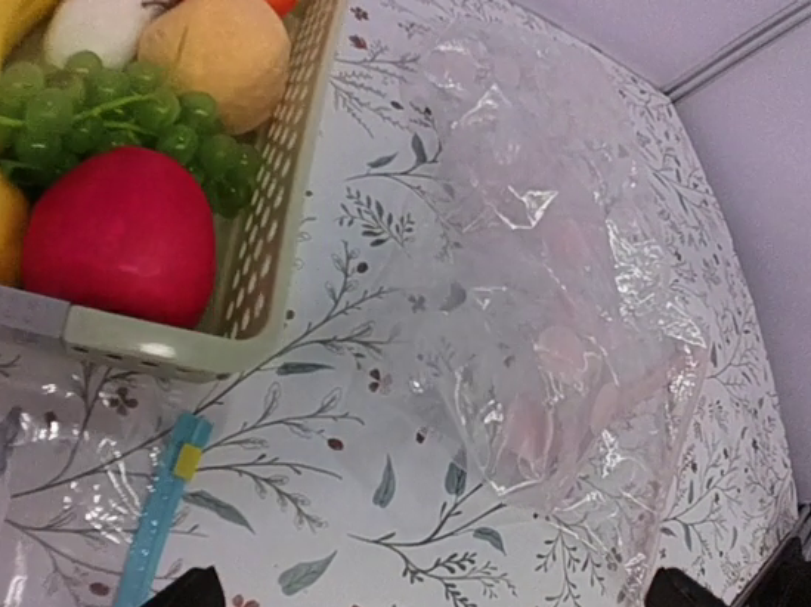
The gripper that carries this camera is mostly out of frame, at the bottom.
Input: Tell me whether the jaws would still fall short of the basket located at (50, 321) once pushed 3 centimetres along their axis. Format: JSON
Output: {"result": true}
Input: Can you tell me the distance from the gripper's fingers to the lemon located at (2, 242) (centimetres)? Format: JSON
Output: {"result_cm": 17.8}
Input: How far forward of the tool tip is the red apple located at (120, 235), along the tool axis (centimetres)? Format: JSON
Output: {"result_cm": 7.5}
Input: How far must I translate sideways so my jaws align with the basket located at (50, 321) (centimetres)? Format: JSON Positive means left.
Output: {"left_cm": 10.5}
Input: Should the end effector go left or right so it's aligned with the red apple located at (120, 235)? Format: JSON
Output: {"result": "left"}
